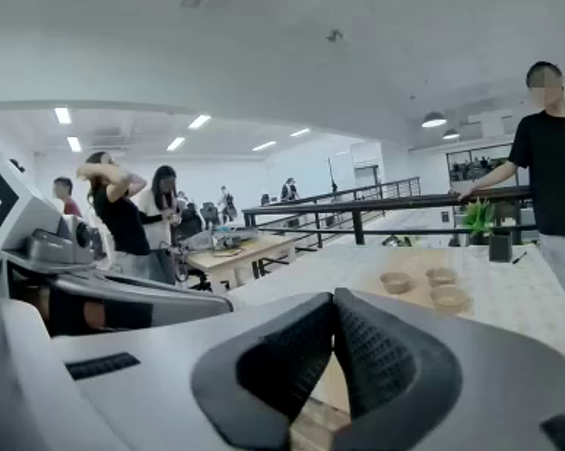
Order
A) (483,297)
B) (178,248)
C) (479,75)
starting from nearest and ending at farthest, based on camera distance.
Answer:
(483,297)
(178,248)
(479,75)

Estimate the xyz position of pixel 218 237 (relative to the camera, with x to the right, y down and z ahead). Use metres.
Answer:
(-0.562, 0.109, 1.988)

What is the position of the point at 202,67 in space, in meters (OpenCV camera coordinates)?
(-0.989, -1.692, 2.092)

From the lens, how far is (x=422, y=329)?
0.065m

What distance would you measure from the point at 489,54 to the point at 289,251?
4779 mm

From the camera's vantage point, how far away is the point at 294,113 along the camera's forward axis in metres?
2.864

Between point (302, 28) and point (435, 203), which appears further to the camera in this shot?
point (302, 28)

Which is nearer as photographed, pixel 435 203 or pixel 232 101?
pixel 435 203

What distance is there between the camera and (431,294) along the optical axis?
587 millimetres

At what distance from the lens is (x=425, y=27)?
195.7 centimetres

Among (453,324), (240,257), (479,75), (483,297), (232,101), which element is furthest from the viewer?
(479,75)

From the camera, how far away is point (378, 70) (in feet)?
10.334

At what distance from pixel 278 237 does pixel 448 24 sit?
3.853m

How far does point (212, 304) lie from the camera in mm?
140

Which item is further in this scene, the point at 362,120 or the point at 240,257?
the point at 362,120

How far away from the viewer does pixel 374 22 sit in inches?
82.64

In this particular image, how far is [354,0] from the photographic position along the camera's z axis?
1.799m

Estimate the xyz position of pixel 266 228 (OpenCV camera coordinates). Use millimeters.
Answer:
(-191, 37, 2683)

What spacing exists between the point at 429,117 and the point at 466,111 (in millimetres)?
2168

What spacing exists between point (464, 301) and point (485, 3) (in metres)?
3.872

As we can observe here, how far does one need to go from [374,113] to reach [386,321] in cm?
489.3

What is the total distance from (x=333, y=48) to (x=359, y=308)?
3920mm

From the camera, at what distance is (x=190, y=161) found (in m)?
5.821
